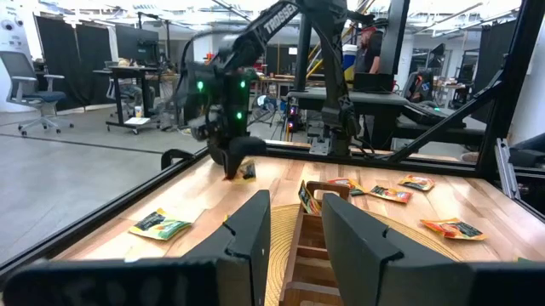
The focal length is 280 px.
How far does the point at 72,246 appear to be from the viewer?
44.6 cm

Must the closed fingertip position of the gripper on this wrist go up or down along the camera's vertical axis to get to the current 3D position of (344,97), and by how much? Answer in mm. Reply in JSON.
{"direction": "up", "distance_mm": 167}

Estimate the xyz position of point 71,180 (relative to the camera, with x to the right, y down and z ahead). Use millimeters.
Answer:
(-1588, 196, 2128)

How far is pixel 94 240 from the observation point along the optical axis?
0.46 meters

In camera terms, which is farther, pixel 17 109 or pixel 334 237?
pixel 17 109

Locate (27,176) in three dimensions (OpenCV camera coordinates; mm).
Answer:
(-1967, 166, 2171)

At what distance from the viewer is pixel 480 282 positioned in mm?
37

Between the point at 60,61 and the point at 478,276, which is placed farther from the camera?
the point at 60,61

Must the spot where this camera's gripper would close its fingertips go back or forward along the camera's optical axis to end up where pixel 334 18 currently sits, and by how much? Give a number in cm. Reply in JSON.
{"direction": "forward", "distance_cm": 49.4}

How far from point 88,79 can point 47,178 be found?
8.664ft

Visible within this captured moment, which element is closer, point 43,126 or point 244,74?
point 244,74

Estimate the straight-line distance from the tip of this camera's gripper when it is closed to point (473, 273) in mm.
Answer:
75

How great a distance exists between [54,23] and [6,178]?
107.89 inches

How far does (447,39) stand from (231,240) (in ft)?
15.59

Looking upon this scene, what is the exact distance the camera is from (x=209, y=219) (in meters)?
0.52

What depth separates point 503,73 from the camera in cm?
61.4

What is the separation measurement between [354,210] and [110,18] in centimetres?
520.7

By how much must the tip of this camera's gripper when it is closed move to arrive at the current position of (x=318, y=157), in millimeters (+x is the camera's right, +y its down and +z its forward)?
(125, -13, 742)

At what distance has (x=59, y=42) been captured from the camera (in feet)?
12.46

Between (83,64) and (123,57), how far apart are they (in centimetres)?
71.7

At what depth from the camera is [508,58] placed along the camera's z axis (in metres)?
0.60

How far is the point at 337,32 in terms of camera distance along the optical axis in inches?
24.37

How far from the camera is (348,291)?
79 mm

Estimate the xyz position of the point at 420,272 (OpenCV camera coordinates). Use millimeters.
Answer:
(26, 21, 48)

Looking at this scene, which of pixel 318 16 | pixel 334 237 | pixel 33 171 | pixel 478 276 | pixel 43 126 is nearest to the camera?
pixel 478 276

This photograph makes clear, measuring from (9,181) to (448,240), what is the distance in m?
2.84

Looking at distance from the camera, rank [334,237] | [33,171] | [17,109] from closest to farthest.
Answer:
[334,237] → [33,171] → [17,109]
